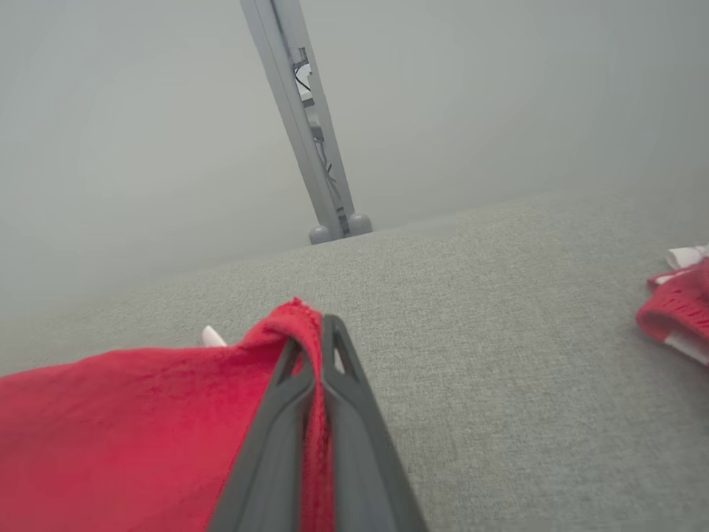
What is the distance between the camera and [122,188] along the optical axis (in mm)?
616

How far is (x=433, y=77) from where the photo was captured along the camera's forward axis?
53.9cm

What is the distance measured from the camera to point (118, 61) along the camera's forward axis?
51.0 centimetres

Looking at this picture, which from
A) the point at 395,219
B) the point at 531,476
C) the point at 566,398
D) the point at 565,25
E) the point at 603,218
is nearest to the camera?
the point at 531,476

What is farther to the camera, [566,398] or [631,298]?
[631,298]

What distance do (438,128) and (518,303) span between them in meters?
0.416

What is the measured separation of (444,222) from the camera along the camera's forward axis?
1.155 feet

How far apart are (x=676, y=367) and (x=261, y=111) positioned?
1.822 feet

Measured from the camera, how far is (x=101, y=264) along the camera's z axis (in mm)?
705

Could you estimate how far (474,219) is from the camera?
0.340 meters

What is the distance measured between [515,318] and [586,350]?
0.038 m

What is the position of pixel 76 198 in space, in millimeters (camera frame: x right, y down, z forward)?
(-511, -127, 623)

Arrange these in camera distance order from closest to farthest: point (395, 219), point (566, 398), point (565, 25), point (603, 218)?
1. point (566, 398)
2. point (603, 218)
3. point (565, 25)
4. point (395, 219)

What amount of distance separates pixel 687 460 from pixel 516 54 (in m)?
0.526

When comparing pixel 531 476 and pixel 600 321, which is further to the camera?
pixel 600 321

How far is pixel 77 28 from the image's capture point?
0.484 meters

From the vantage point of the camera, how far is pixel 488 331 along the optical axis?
216mm

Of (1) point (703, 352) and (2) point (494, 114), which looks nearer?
(1) point (703, 352)

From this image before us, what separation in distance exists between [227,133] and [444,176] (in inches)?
13.85

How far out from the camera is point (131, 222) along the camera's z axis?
2.142ft

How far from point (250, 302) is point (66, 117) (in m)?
0.527

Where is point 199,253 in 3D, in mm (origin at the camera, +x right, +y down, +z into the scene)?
(-308, -25, 694)

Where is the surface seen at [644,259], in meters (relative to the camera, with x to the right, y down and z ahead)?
(0.175, -0.003, 0.239)
